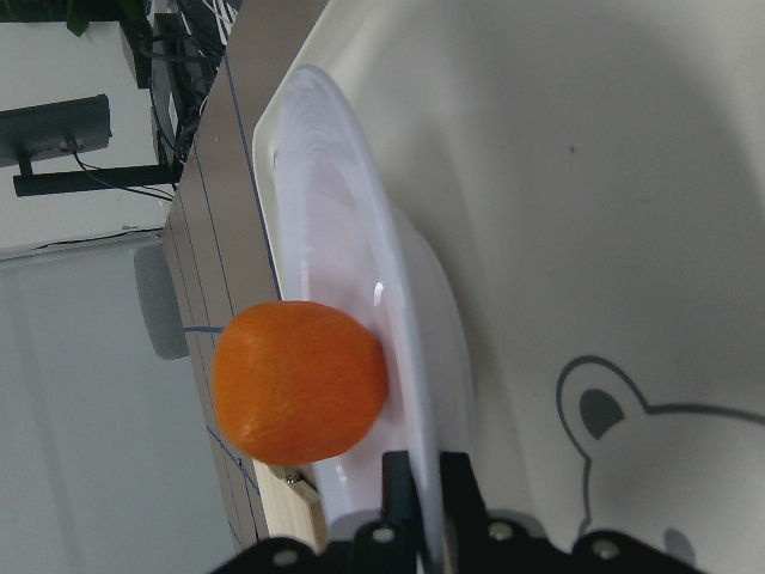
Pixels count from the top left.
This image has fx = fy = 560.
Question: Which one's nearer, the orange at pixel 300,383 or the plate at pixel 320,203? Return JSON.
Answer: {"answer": "orange"}

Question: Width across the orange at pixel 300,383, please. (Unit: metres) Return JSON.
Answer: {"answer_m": 0.061}

